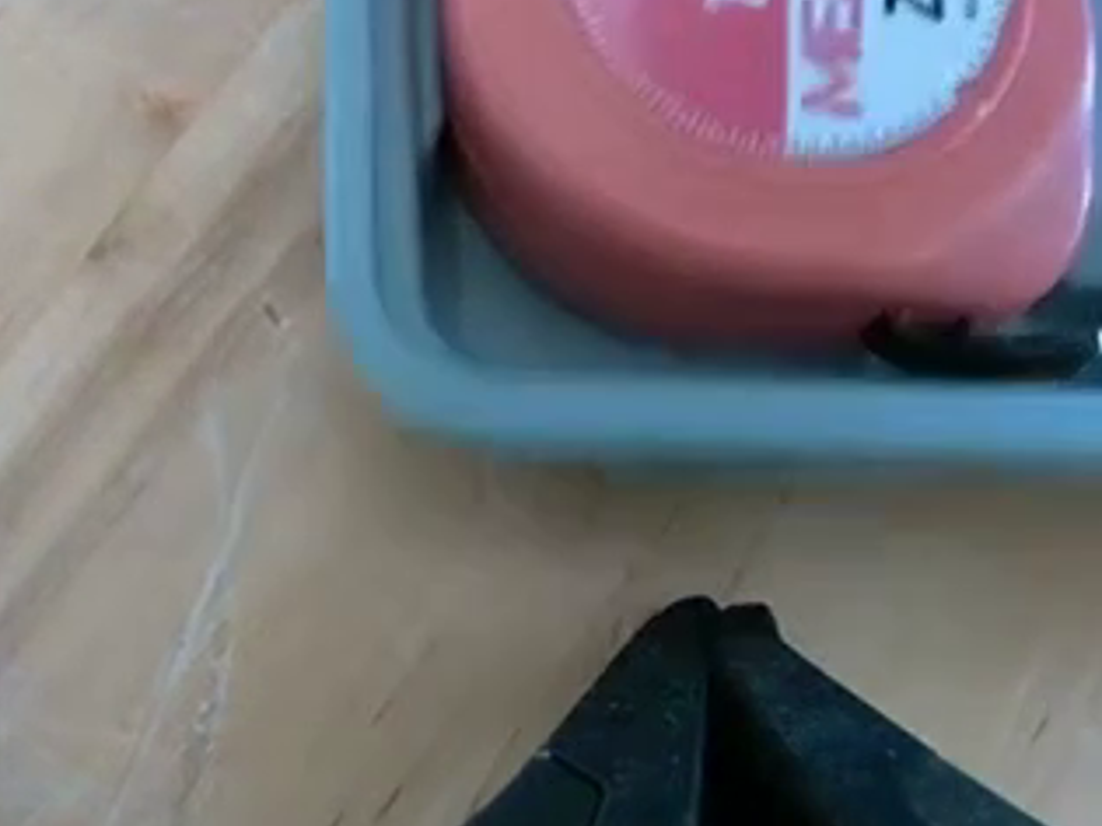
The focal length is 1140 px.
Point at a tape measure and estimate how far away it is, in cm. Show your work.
Location: (771, 26)
Edge pixels: (449, 89), (1089, 89)
Apparent size = 1089 − 449 = 640 px
Real size ≈ 5.4 cm
Depth = focal length × real size ÷ apparent size = 1140 × 5.4 ÷ 640 = 9.6 cm
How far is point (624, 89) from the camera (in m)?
0.092
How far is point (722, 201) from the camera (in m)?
0.091
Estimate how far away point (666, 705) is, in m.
0.083
